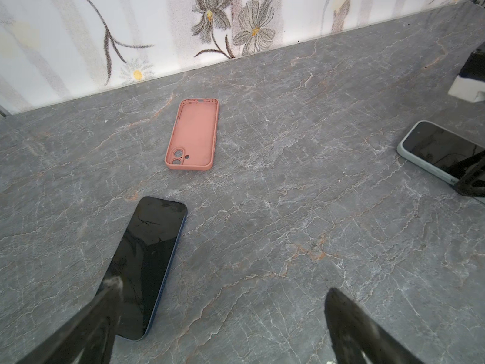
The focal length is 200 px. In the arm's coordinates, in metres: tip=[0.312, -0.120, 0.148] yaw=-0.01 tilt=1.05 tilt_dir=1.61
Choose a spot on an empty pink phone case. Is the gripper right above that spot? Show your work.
Empty pink phone case: pixel (192, 136)
Going straight down, the gripper lands at: (232, 311)
Error right in the picture ≈ -0.058 m
Error up in the picture ≈ 0.238 m
Picture right, in the arm's axes = (cos(yaw), sin(yaw)) = (cos(-0.01), sin(-0.01)) = (1.000, -0.010)
Picture up, in the arm's axes = (-sin(yaw), cos(yaw)) = (0.010, 1.000)
Move = error right · picture right + error up · picture up = -0.058 · (1.000, -0.010) + 0.238 · (0.010, 1.000) = (-0.056, 0.239) m
Goal = tip + move = (0.312, -0.120) + (-0.056, 0.239) = (0.256, 0.119) m
Length of the move = √((-0.056)² + 0.239²) = 0.245 m
Lined up (within 0.02 m)? 0.245 ≥ 0.02, so no
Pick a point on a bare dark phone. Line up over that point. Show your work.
Bare dark phone: pixel (148, 268)
Going straight down, the gripper lands at: (232, 311)
Error right in the picture ≈ -0.097 m
Error up in the picture ≈ 0.042 m
Picture right, in the arm's axes = (cos(yaw), sin(yaw)) = (cos(-0.01), sin(-0.01)) = (1.000, -0.010)
Picture up, in the arm's axes = (-sin(yaw), cos(yaw)) = (0.010, 1.000)
Move = error right · picture right + error up · picture up = -0.097 · (1.000, -0.010) + 0.042 · (0.010, 1.000) = (-0.097, 0.043) m
Goal = tip + move = (0.312, -0.120) + (-0.097, 0.043) = (0.215, -0.077) m
Length of the move = √((-0.097)² + 0.043²) = 0.106 m
Lined up before the move (within 0.02 m)? 0.106 ≥ 0.02, so no
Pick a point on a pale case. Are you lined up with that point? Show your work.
Pale case: pixel (444, 157)
Going straight down, the gripper lands at: (232, 311)
Error right in the picture ≈ 0.294 m
Error up in the picture ≈ 0.163 m
Picture right, in the arm's axes = (cos(yaw), sin(yaw)) = (cos(-0.01), sin(-0.01)) = (1.000, -0.010)
Picture up, in the arm's axes = (-sin(yaw), cos(yaw)) = (0.010, 1.000)
Move = error right · picture right + error up · picture up = 0.294 · (1.000, -0.010) + 0.163 · (0.010, 1.000) = (0.296, 0.160) m
Goal = tip + move = (0.312, -0.120) + (0.296, 0.160) = (0.608, 0.040) m
Length of the move = √(0.296² + 0.160²) = 0.336 m
Lined up (within 0.02 m)? 0.336 ≥ 0.02, so no
